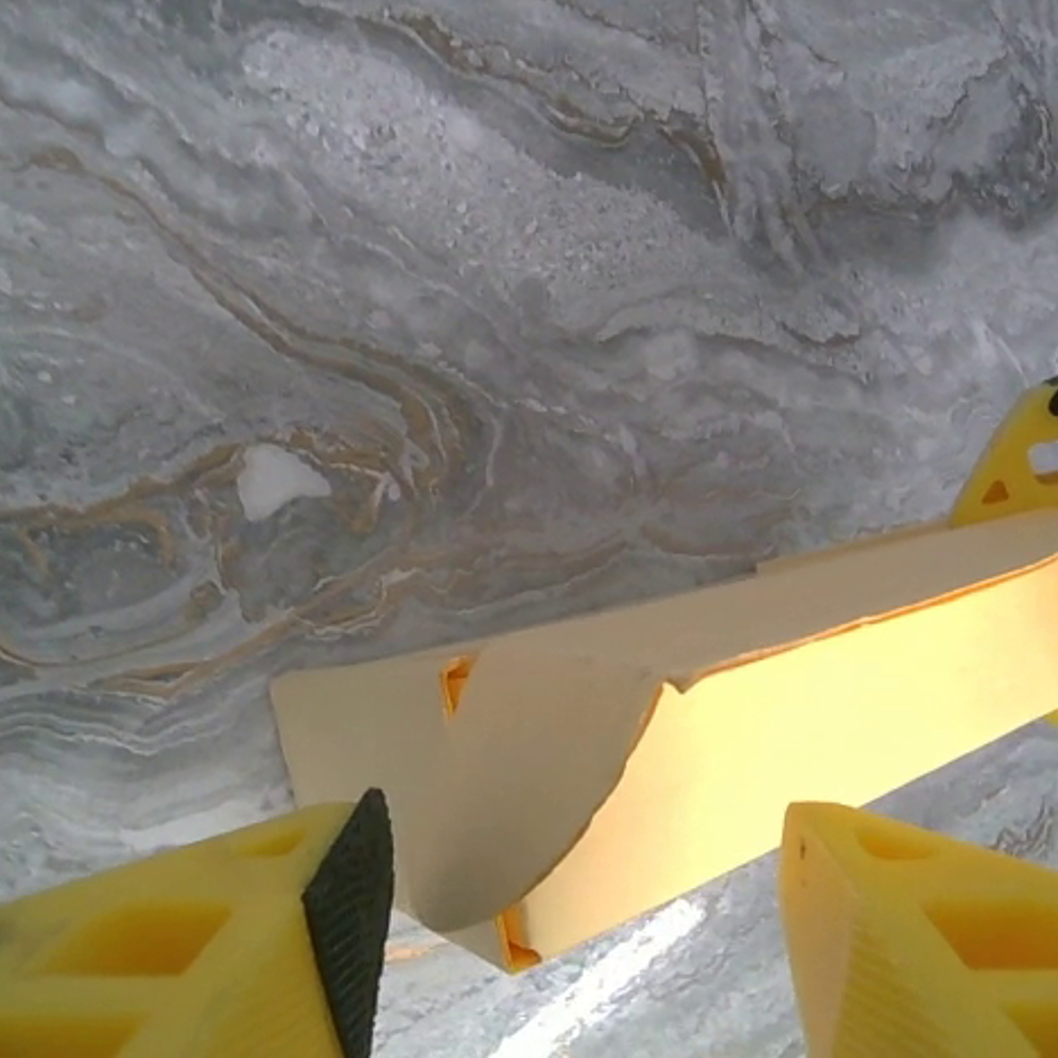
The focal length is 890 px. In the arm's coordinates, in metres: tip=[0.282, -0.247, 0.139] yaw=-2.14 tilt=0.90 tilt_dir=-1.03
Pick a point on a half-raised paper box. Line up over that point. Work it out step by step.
Half-raised paper box: pixel (579, 769)
Where the gripper would land: (524, 847)
Gap right in the picture ≈ 0.004 m
Gap up in the picture ≈ 0.009 m
Picture right, in the arm's axes = (cos(yaw), sin(yaw)) = (cos(-2.14), sin(-2.14)) = (-0.539, -0.842)
Picture up, in the arm's axes = (-sin(yaw), cos(yaw)) = (0.842, -0.539)
Move = gap right · picture right + gap up · picture up = 0.004 · (-0.539, -0.842) + 0.009 · (0.842, -0.539) = (0.005, -0.008) m
Goal = tip + move = (0.282, -0.247) + (0.005, -0.008) = (0.287, -0.255) m
Length of the move = √(0.005² + (-0.008)²) = 0.009 m
Already lined up (within 0.02 m)? 0.009 < 0.02, so yes
